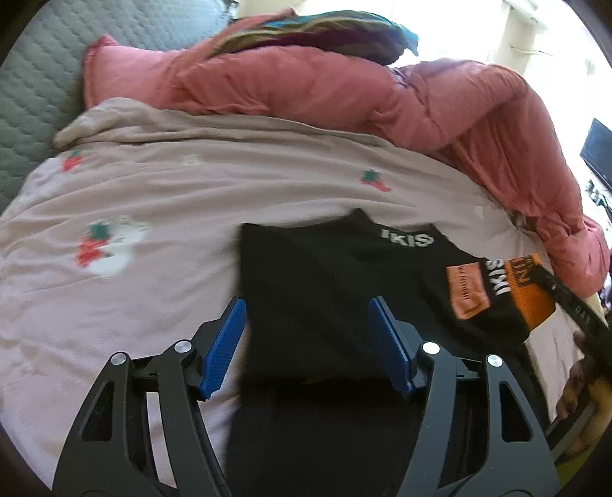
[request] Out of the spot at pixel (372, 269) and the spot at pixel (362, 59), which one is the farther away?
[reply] spot at pixel (362, 59)
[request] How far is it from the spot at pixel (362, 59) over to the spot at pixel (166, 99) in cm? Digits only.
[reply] 45.1
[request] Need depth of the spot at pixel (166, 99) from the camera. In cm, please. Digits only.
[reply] 36.3
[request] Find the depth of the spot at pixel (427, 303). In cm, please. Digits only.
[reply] 23.2
